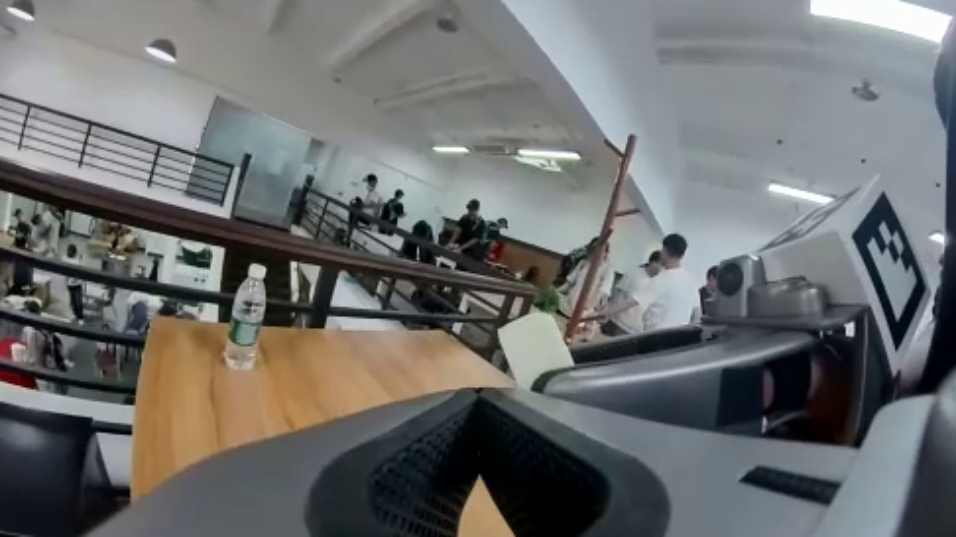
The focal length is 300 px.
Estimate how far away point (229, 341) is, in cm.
48.0
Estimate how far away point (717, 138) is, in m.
3.027
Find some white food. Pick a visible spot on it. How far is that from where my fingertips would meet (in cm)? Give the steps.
Where the fingertips would meet: pixel (499, 378), depth ≈ 11.0 cm
White food: pixel (534, 349), depth ≈ 12.0 cm
Ahead = object depth - fingertip depth = 12.0 - 11.0 = 1.0 cm
Right of the fingertips ≈ 1.5 cm
Down from the fingertips ≈ -0.8 cm
Distance = √(ahead² + right² + down²) = √(1.0² + 1.5² + (-0.8)²) = 2.0 cm
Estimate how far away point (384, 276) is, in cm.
107.6
